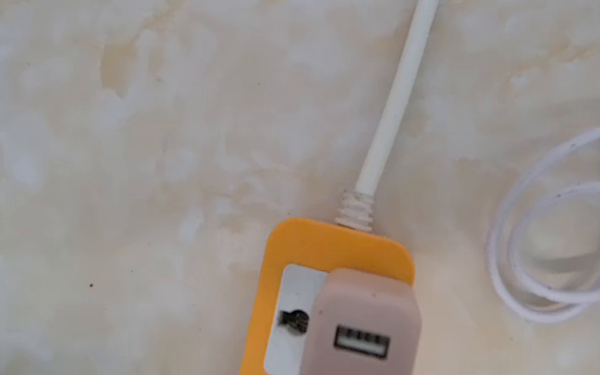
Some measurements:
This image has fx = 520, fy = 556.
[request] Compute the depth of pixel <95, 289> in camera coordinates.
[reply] Roughly 20.8 centimeters.
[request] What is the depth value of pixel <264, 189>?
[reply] Roughly 20.0 centimeters.
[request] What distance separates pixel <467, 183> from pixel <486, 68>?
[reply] Roughly 4.1 centimeters.
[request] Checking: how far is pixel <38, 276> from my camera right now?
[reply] Roughly 21.2 centimeters.
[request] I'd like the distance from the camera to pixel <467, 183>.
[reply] Roughly 18.7 centimeters.
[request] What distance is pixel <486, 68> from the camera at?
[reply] Roughly 18.9 centimeters.
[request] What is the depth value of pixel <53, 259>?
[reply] Roughly 21.2 centimeters.
